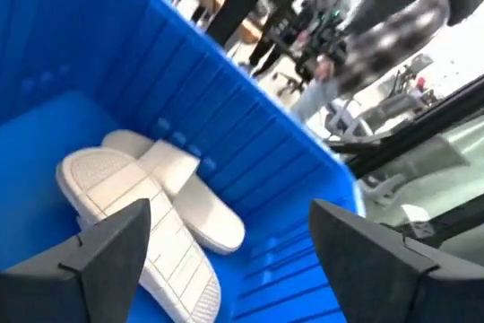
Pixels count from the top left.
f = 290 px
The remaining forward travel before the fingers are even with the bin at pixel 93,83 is 37 cm.
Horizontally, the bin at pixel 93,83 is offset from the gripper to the left.
